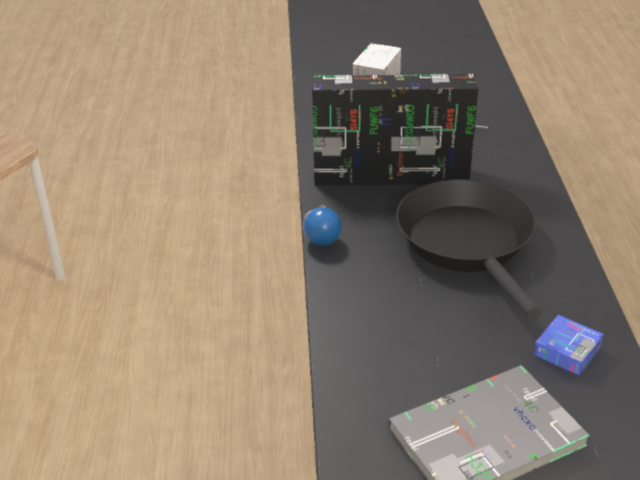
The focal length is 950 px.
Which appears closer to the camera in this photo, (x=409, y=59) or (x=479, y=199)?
(x=479, y=199)

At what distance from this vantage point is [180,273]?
113.83 inches

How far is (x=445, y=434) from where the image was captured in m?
1.291

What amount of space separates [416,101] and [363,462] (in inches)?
27.73

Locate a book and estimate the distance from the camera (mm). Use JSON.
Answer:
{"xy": [488, 430], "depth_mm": 1295}

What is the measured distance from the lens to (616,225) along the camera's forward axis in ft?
10.009

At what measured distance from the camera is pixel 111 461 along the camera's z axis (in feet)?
7.587

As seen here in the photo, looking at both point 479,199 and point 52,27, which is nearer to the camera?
point 479,199

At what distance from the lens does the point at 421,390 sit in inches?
54.53

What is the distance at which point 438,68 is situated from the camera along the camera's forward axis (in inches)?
86.67

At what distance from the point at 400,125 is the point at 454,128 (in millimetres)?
99

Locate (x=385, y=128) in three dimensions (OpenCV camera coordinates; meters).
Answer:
(0.120, -0.204, 1.742)

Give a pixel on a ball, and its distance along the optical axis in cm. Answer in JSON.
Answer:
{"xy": [322, 226], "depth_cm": 162.3}

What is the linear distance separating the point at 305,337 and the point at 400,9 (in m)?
0.924

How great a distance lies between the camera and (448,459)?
1.256 metres

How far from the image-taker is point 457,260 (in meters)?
1.565

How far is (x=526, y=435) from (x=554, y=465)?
53 millimetres

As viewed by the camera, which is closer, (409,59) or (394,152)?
(394,152)

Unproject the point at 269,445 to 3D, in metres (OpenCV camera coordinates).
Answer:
(-0.124, 0.506, 2.344)
